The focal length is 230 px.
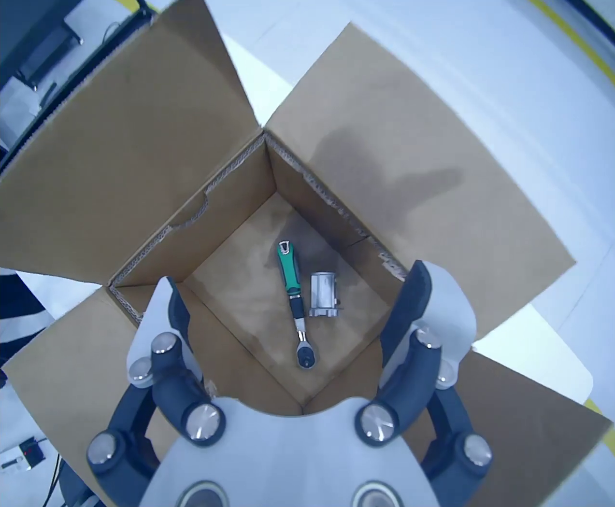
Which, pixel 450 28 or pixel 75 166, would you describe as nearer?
pixel 75 166

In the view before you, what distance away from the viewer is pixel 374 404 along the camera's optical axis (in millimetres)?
62

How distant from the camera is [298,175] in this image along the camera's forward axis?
0.249 m

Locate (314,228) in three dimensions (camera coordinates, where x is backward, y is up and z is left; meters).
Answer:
(-0.383, 0.032, -0.007)

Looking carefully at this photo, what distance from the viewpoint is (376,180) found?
218 mm

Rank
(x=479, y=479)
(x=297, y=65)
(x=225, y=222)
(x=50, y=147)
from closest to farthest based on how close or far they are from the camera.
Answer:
1. (x=479, y=479)
2. (x=50, y=147)
3. (x=225, y=222)
4. (x=297, y=65)

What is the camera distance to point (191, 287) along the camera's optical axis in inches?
14.70

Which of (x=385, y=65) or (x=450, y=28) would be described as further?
(x=450, y=28)

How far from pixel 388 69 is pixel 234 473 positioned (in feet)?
0.907

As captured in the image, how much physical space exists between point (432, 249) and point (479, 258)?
4.2 cm

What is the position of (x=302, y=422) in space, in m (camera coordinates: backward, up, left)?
(-0.060, -0.045, 0.002)

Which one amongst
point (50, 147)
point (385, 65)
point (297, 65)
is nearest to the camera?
point (50, 147)

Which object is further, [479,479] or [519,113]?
[519,113]

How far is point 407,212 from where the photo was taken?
0.707 ft

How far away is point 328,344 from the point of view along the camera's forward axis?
14.75 inches

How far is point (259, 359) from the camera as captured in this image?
0.369 meters

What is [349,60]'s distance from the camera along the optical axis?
8.26 inches

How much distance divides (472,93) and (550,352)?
1.219 meters

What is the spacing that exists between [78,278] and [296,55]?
128.1cm

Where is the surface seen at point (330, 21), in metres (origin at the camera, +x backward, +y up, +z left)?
(-1.081, 1.113, -0.108)

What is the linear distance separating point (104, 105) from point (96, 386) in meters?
0.235

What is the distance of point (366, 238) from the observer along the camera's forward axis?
0.787ft

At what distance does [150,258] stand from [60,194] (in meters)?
0.111
